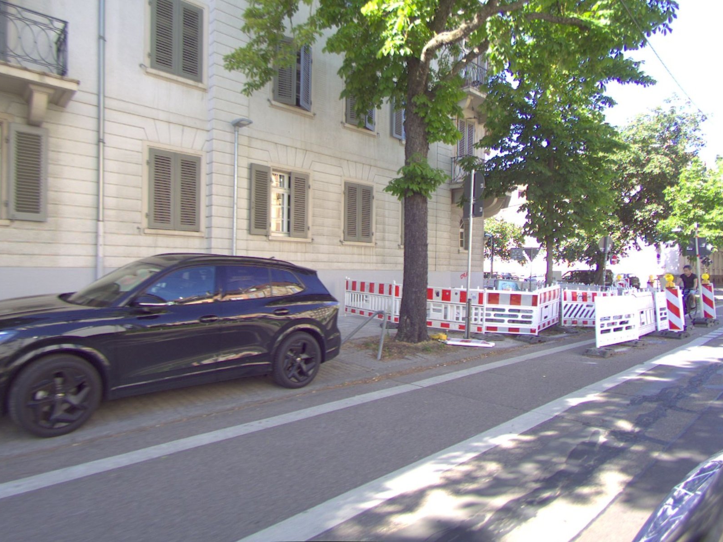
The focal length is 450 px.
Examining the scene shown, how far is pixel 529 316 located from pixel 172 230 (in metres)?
10.7

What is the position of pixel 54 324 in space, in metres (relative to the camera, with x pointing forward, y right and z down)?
(3.74, -2.68, 0.45)

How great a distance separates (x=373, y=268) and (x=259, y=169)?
476 cm

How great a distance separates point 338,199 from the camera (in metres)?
12.8

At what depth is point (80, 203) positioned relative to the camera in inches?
329

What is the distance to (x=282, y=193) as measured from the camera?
11.8m

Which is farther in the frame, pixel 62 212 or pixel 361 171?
pixel 361 171

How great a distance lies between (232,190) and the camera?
10.3m

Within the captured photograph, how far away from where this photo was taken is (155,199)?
9.35 metres

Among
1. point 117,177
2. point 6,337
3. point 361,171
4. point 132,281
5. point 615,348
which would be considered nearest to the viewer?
point 6,337

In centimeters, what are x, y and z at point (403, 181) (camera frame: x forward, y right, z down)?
(852, 78, -162)

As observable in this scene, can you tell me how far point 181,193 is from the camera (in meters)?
9.75

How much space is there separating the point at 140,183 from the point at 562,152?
10.7 meters

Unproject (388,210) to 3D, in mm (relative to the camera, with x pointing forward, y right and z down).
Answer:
(14355, 831, -1853)

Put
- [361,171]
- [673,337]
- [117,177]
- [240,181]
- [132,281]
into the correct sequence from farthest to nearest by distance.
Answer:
[361,171], [673,337], [240,181], [117,177], [132,281]

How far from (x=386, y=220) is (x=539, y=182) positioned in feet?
15.0

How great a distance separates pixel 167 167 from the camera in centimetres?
949

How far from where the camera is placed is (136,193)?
9.09m

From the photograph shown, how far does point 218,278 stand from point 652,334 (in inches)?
433

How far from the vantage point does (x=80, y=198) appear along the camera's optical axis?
8359mm

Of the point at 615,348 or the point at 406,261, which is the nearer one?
the point at 406,261

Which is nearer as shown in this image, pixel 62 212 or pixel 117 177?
pixel 62 212

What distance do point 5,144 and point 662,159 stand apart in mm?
36390
